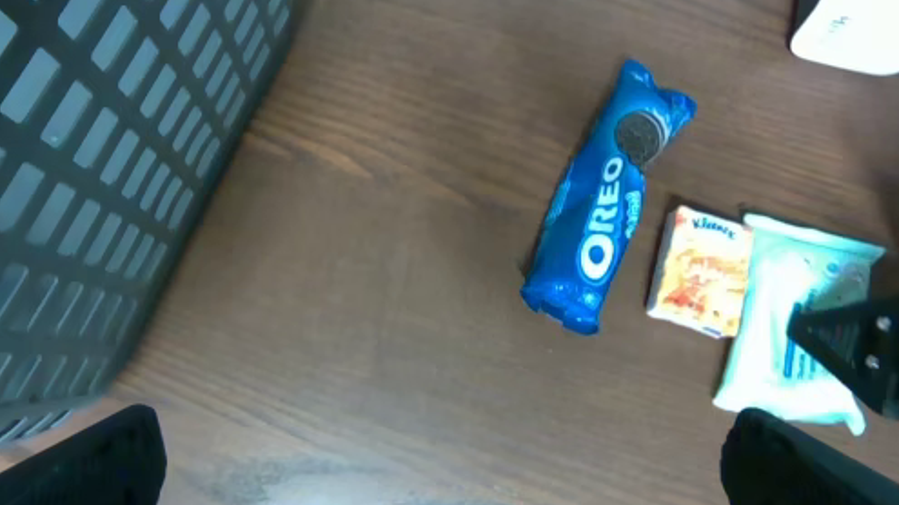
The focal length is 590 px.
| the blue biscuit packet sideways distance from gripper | Right 97 mm |
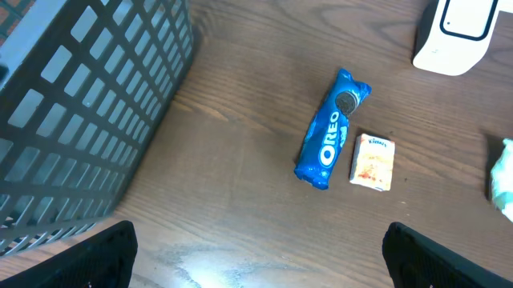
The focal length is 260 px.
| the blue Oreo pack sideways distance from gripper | Right 98 mm |
